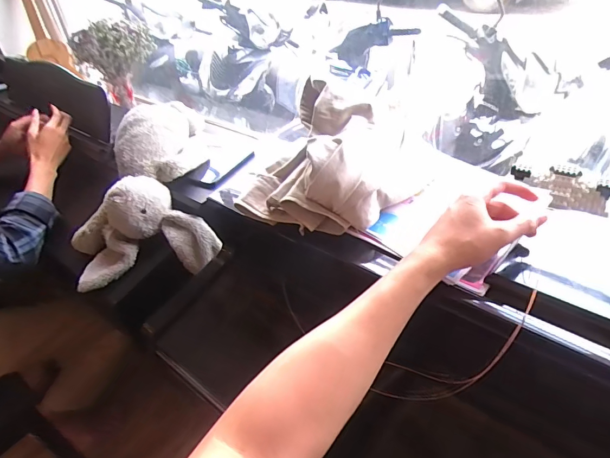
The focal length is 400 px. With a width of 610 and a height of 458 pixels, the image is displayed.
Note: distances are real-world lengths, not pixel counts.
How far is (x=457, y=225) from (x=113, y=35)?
1.206 meters

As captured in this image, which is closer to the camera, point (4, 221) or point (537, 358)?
point (537, 358)

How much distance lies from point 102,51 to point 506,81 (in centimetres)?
124.6

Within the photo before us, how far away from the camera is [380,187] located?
1.619 ft

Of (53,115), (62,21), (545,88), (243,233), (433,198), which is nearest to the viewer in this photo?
(433,198)

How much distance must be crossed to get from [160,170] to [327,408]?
0.608m

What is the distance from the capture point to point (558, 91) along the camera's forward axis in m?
1.373

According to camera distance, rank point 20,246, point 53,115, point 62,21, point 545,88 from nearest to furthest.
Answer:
point 20,246 < point 53,115 < point 545,88 < point 62,21

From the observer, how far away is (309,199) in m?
0.499

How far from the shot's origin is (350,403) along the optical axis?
0.357 meters

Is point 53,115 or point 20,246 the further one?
point 53,115

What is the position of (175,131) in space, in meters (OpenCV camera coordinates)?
(-0.276, -0.209, 0.862)

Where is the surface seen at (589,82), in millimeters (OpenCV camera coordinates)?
(1056, -543, 1492)

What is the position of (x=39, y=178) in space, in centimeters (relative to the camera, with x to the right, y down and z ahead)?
(-64.8, -12.4, 98.5)

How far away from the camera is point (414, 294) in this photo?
0.388 metres

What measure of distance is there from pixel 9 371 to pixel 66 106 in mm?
706

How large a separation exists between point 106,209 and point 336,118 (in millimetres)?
503

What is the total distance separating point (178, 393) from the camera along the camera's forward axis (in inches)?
48.43

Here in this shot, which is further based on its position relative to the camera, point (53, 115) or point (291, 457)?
point (53, 115)

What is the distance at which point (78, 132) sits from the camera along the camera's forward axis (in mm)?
1020

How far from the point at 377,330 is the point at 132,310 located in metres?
0.540

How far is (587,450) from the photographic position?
48.3 centimetres

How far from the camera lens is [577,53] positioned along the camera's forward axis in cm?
137.6
